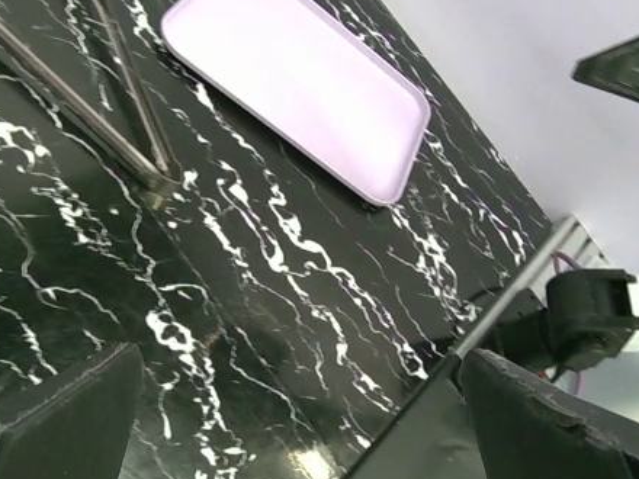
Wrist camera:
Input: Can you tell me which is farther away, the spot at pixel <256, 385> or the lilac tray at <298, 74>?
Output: lilac tray at <298, 74>
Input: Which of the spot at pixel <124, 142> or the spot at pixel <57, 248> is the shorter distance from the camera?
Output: spot at pixel <57, 248>
